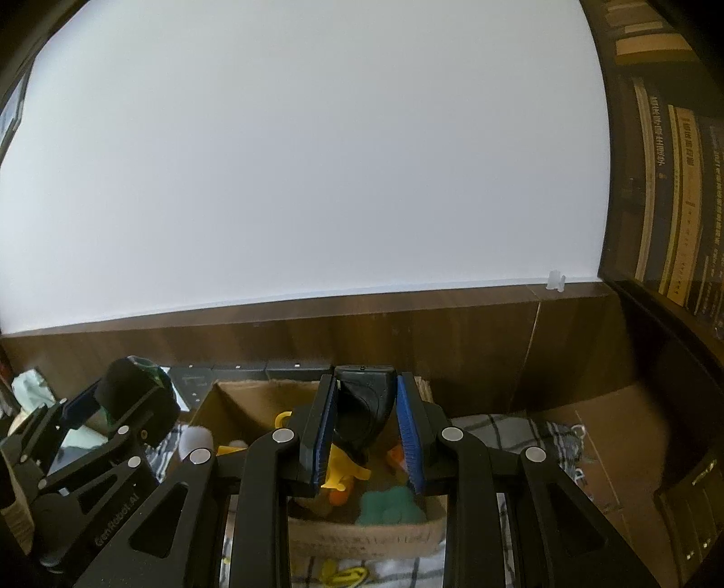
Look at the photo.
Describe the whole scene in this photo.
Black gripper arms reach over an open container holding several colourful items, which rests on a checked cloth. Behind it are a wooden panel and a large blank white surface, with a row of books on the right. Another black robotic-looking device is at the lower left.
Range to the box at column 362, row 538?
15.0 cm.
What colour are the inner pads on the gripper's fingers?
Blue
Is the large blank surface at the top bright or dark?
Bright
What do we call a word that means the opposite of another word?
A word that means the opposite of another is called an antonym.
